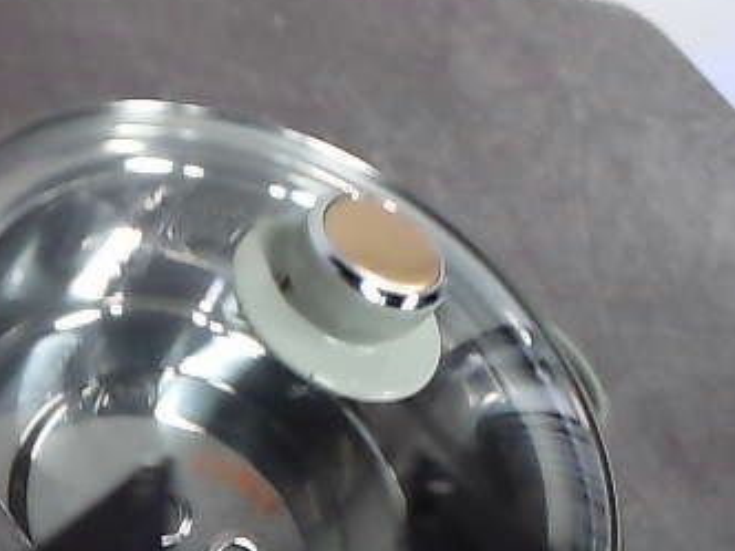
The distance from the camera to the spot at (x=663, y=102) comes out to 102.7 cm.
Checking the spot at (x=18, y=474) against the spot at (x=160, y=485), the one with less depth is the spot at (x=160, y=485).
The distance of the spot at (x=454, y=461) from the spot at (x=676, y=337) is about 39.3 cm.
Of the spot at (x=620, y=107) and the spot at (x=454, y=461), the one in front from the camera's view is the spot at (x=454, y=461).
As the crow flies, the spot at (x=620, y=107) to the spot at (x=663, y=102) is 8.3 cm.
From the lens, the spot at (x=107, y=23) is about 64.9 cm away.
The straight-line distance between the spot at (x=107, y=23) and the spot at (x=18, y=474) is 38.8 cm.
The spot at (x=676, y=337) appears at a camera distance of 72.9 cm.
